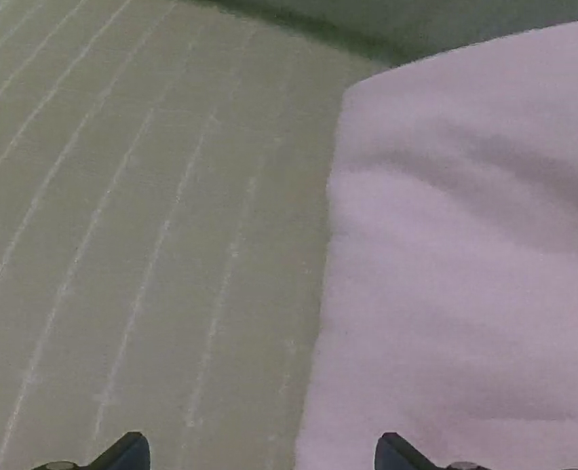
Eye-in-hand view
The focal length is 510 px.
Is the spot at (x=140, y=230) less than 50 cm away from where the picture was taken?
Yes
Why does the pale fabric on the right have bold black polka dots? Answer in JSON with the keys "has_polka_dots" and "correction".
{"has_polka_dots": false, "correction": "The fabric on the right has no polka dots; it is a plain pinkish-purple with soft folds."}
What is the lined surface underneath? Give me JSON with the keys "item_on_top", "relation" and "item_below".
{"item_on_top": "pinkish-purple cloth", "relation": "on", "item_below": "greenish-grey surface with pale lines"}
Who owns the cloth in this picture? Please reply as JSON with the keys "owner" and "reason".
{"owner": null, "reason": "The photo can't show who it belongs to, so I can't tell."}
